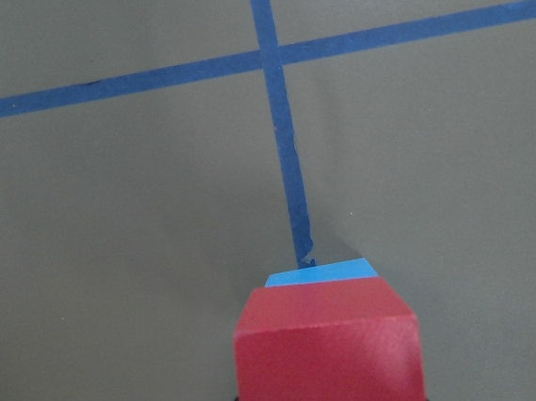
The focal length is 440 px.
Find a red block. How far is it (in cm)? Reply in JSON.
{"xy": [333, 343], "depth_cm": 12.4}
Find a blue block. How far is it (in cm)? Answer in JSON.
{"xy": [358, 268], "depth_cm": 19.8}
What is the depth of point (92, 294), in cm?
22.4
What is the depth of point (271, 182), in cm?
22.1
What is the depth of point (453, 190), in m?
0.218
